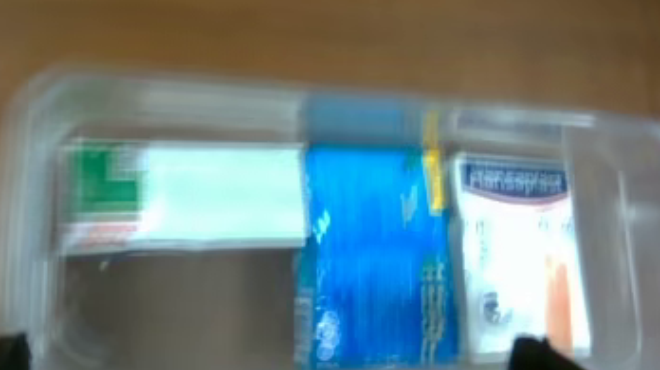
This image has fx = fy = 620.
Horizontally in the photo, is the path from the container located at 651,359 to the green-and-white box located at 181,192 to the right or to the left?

left

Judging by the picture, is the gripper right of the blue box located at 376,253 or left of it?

left

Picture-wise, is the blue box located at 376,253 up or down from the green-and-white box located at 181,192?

down

